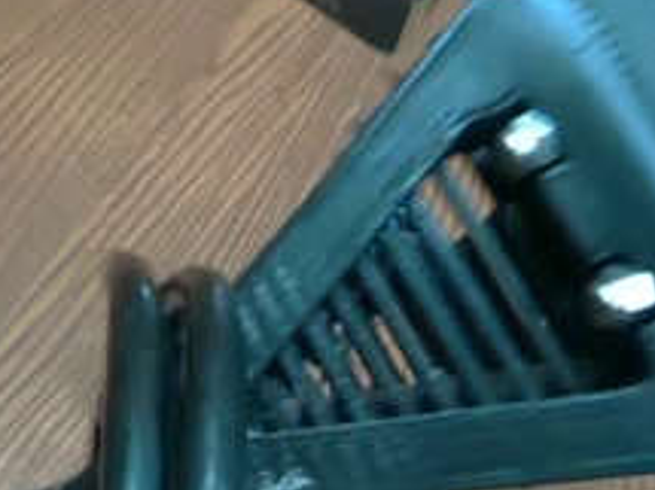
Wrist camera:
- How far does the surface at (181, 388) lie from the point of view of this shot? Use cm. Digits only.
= 8.6
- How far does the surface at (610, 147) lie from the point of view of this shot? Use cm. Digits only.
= 12.4
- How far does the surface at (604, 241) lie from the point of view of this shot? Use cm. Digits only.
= 12.6
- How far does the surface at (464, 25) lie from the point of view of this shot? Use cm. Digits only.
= 12.5
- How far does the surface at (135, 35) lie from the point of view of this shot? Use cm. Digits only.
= 68.3
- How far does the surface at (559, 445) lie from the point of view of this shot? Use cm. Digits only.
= 12.4
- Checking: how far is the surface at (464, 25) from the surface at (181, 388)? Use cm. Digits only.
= 6.3
